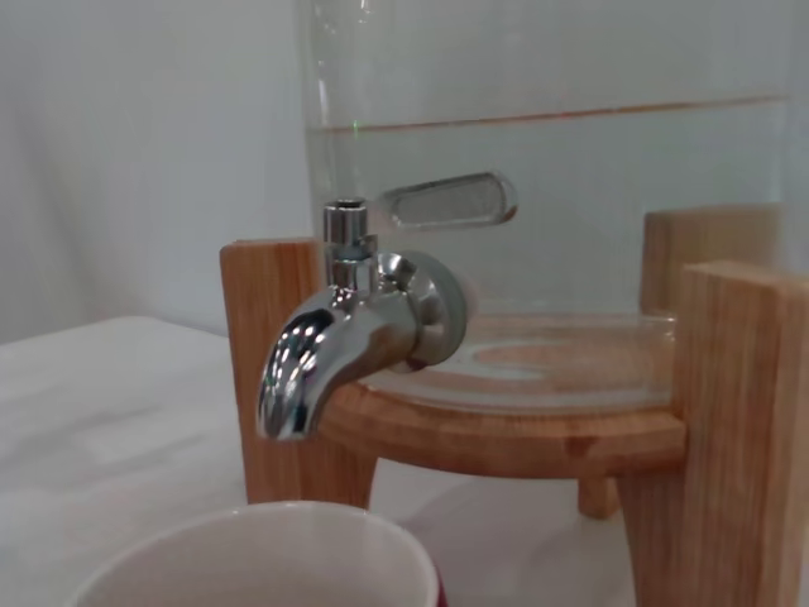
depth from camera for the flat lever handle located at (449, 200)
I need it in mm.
161 millimeters
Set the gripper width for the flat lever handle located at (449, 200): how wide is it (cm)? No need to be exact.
1 centimeter
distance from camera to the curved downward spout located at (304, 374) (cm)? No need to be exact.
18 centimeters
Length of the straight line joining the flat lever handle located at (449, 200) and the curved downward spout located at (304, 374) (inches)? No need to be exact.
2 inches
